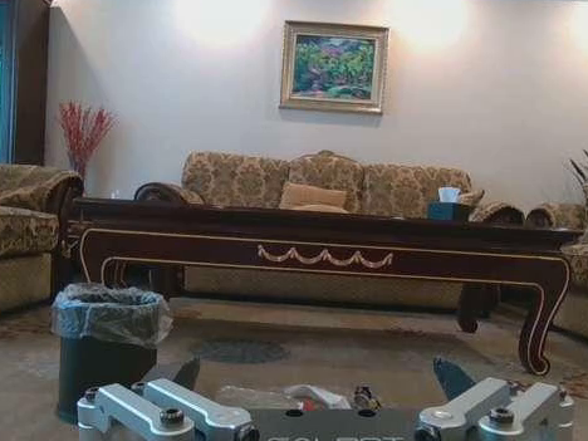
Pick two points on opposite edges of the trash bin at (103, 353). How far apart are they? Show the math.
Real span ≈ 20.4 cm
Opposite edges: (60, 353), (156, 353)
Span in the image = 156 − 60 = 96 px
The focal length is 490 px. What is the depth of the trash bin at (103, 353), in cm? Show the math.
Depth = focal length × real span ÷ span in the image = 490 × 20.4 ÷ 96 = 104.1 cm
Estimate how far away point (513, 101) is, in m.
3.74
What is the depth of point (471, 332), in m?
2.38
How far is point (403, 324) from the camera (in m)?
2.46
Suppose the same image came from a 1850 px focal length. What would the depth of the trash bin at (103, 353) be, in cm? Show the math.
Depth = focal length × real span ÷ span in the image = 1850 × 20.4 ÷ 96 = 393.1 cm
